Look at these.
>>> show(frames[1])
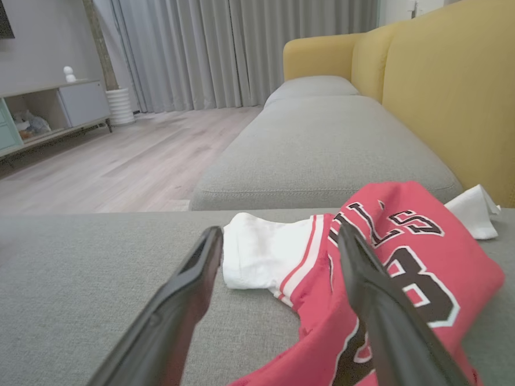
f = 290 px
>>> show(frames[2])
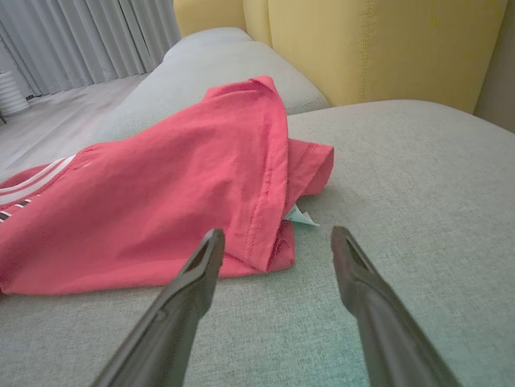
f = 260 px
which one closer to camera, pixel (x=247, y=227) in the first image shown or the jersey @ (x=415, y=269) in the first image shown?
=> The jersey @ (x=415, y=269) in the first image shown
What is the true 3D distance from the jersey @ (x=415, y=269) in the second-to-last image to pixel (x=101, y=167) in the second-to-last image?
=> About 2.08 m
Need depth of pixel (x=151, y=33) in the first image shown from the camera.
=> About 3.49 m
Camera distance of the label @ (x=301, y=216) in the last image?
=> About 0.20 m
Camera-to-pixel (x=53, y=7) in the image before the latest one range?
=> About 2.70 m
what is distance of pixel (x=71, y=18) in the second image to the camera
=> About 2.98 m
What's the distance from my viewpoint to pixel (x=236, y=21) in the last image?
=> About 2.40 m
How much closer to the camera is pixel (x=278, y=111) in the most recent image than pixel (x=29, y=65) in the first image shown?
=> 2.25 m
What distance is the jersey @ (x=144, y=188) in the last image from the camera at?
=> About 0.19 m
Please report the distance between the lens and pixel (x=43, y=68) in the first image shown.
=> About 2.57 m
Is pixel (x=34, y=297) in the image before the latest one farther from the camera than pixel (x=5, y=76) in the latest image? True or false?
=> False
